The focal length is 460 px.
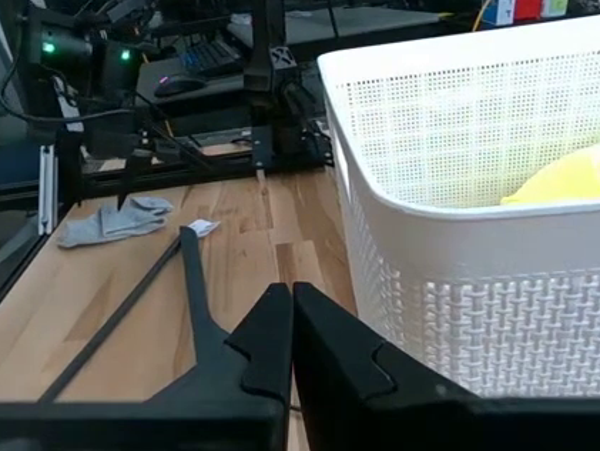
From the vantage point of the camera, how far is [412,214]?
181 millimetres

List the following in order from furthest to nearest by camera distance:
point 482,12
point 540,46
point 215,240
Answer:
point 482,12
point 215,240
point 540,46

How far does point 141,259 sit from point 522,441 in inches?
22.13

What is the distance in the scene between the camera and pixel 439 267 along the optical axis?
184 millimetres

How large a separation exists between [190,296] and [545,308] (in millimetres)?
339

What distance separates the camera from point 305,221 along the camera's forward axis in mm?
604

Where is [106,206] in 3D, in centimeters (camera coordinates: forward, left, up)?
(68.4, 29.8, 3.0)

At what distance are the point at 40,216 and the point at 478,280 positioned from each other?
643mm

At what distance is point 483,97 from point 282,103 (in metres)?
0.346

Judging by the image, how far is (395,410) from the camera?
0.051 metres

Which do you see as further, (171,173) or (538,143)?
(171,173)

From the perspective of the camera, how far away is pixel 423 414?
0.145 feet

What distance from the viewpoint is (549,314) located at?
0.649 ft

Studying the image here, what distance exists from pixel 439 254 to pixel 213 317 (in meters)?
0.315

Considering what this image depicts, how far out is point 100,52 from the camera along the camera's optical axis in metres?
0.501

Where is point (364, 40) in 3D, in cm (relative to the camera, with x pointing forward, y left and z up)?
(119.0, -16.0, 47.0)

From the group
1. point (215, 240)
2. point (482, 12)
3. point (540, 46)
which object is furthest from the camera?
point (482, 12)

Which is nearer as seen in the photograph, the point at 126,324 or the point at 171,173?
the point at 126,324

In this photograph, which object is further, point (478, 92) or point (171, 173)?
point (171, 173)

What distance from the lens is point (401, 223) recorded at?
186 mm

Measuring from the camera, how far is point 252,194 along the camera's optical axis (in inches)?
27.21

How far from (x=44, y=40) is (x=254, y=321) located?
1.692 ft

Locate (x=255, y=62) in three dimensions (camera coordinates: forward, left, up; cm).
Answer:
(66.5, 6.5, 23.7)
